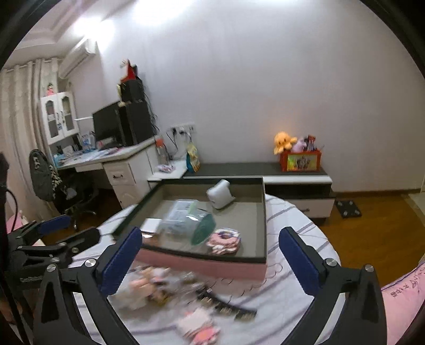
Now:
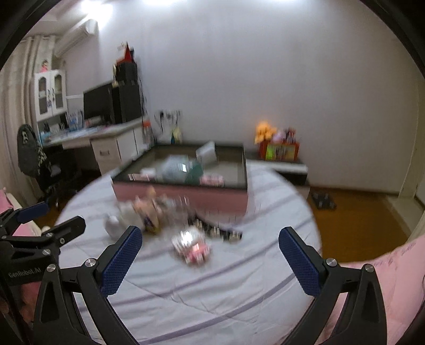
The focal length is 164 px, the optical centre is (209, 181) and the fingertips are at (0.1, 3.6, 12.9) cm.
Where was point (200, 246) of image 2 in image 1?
[206, 332]
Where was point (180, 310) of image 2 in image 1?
out of view
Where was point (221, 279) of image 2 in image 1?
out of view
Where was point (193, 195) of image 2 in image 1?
[202, 264]
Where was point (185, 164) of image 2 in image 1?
[194, 214]
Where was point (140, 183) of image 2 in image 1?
[142, 246]
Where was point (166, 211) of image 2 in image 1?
[170, 290]
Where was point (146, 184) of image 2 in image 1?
[148, 250]
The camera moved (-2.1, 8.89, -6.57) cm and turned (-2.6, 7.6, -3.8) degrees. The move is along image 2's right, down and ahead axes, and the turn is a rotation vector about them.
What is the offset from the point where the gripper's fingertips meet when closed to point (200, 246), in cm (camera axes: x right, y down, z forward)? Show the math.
Match in image 1: (206, 332)
Lens distortion: too large to triangulate
Depth ≈ 20.5 cm
Right of the camera ≈ -1.1 cm
Down from the camera ≈ 8.5 cm
From the fingertips = (right, down, depth) - fingertips = (-1.1, 8.5, 20.5) - (0.1, 3.6, 12.9) = (-1.2, 4.9, 7.6) cm
Would the fingertips close on that exact spot? no
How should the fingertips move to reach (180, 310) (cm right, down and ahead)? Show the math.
Match in image 1: out of view, so can't triangulate
Depth ≈ 13.9 cm
Right of the camera ≈ -3.2 cm
Down from the camera ≈ 14.5 cm
From the fingertips = (right, down, depth) - fingertips = (-3.2, 14.5, 13.9) - (0.1, 3.6, 12.9) = (-3.3, 10.9, 1.0) cm
Would the fingertips close on that exact spot? no
